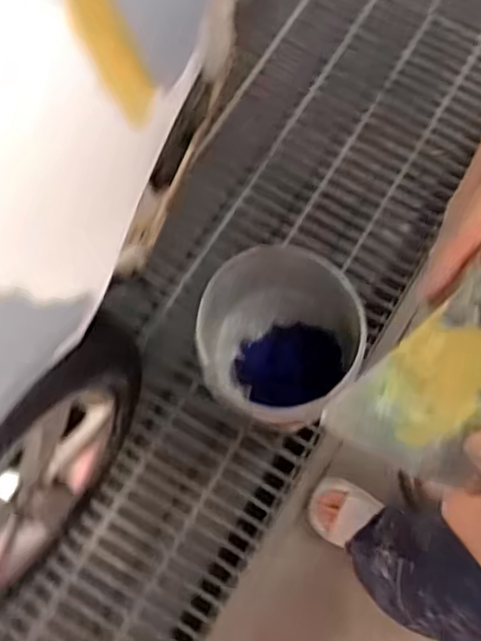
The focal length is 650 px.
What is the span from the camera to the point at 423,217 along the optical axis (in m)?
1.448

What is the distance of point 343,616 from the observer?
1.252 m

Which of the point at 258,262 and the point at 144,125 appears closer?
the point at 144,125

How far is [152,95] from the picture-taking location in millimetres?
771

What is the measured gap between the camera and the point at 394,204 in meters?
1.463

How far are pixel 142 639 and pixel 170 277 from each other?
0.760m

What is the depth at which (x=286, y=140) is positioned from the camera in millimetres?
1515

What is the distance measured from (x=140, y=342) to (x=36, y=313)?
720 mm

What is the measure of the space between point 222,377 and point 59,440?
36.9cm

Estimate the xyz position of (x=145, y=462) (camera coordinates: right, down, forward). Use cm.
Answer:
(-19.8, 29.8, 136.3)

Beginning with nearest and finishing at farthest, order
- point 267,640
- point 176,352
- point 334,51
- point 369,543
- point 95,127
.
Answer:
point 95,127 < point 369,543 < point 267,640 < point 176,352 < point 334,51

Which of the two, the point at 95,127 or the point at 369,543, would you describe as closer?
the point at 95,127

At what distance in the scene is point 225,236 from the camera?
4.980ft

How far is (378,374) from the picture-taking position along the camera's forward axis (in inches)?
13.33

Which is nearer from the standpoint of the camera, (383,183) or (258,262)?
(258,262)

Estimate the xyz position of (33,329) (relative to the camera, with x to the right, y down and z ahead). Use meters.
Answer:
(-0.222, 0.010, 0.713)

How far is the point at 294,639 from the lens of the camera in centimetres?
123.6

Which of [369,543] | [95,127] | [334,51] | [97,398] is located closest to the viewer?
[95,127]

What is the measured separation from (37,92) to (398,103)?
1135 mm

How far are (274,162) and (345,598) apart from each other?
96.0 cm

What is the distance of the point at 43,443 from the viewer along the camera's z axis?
3.325ft

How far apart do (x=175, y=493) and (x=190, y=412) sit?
6.75 inches

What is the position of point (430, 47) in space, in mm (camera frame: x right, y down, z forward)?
(459, -658, 1544)
